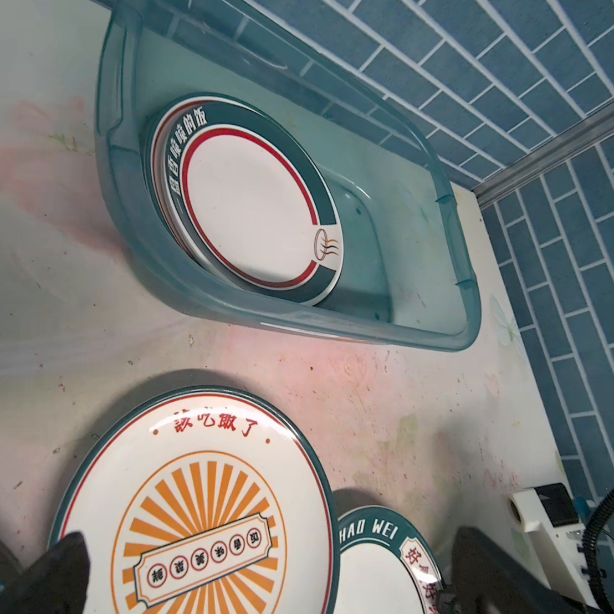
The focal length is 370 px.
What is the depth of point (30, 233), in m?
0.237
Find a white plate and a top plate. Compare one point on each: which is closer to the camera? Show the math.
White plate: at (196, 503), depth ≈ 24.5 cm
Top plate: at (240, 187), depth ≈ 33.3 cm
Depths: 24.5 < 33.3
Closer to the camera: white plate
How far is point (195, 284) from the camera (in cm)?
19.7
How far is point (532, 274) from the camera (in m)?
0.692
